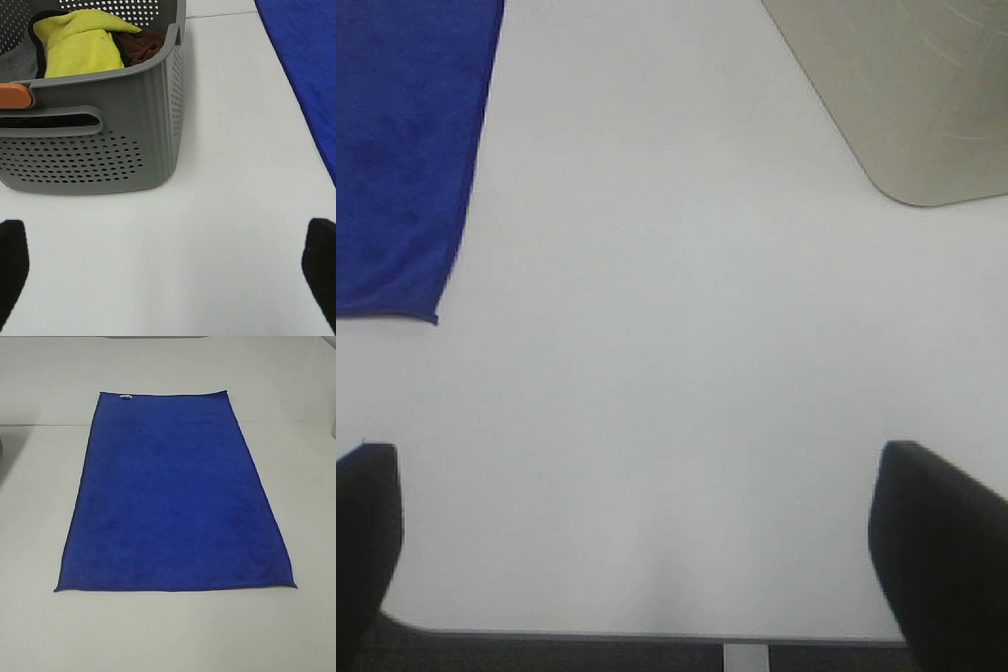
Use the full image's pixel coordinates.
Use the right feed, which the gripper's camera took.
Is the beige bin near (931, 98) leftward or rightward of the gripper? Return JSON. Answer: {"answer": "right"}
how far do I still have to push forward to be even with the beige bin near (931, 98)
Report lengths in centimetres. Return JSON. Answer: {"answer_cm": 28.5}
